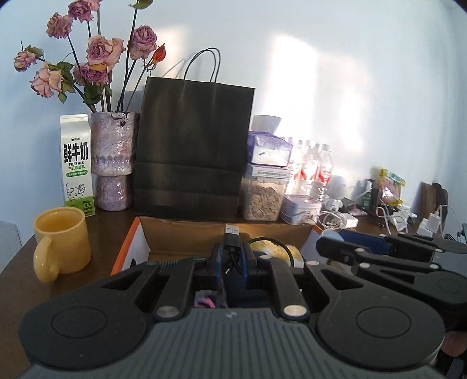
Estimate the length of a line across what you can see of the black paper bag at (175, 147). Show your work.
Physical span ≈ 25.6 cm
Edge pixels: (136, 144), (246, 155)
Span in the image = √((246 - 136)² + (155 - 144)²) = 111 px
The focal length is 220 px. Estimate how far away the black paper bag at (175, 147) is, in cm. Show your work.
Distance from the camera = focal length · physical span / span in the image = 220 · 25.6 / 111 = 50.7 cm
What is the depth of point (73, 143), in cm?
36.1
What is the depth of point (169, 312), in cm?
5.7
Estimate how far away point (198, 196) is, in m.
0.517
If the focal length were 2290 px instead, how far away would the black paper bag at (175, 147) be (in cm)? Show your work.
Distance from the camera = focal length · physical span / span in the image = 2290 · 25.6 / 111 = 528.1 cm
